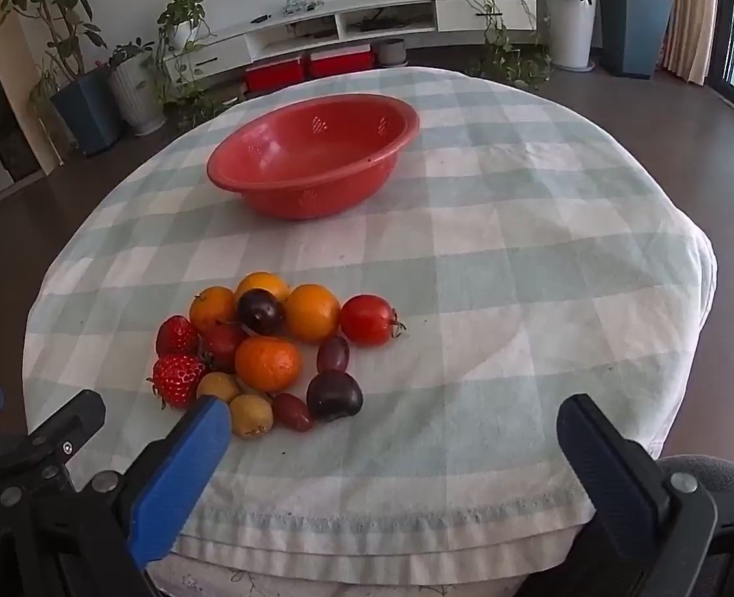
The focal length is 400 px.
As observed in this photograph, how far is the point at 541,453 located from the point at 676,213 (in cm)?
25.4

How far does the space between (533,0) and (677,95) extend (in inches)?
37.20

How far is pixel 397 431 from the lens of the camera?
0.20 metres

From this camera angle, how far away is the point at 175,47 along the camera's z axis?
1.72m

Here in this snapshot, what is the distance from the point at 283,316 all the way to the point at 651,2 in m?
2.32

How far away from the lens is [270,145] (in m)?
0.40

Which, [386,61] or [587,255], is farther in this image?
[386,61]

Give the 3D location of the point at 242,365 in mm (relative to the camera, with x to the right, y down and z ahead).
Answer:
(-71, 38, 218)

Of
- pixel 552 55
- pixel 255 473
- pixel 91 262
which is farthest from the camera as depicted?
pixel 552 55

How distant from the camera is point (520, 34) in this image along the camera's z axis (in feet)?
5.40

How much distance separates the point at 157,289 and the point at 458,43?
237.5 cm

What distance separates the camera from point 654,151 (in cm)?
113.4

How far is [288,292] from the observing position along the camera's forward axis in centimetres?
26.2

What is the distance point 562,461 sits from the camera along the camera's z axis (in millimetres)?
173

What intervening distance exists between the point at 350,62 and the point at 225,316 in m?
2.11

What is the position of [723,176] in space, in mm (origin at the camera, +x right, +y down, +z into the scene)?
(1342, -453, 992)

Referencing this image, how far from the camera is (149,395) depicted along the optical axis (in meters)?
0.25

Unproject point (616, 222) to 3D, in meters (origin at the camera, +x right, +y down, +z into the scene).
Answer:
(0.202, -0.060, 0.273)

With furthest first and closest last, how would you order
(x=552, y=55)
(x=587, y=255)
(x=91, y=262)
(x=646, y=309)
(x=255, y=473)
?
(x=552, y=55)
(x=91, y=262)
(x=587, y=255)
(x=646, y=309)
(x=255, y=473)

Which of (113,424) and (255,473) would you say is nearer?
(255,473)

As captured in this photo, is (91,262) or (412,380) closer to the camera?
(412,380)

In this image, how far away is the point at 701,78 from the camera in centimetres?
146.8

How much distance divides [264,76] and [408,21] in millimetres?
864
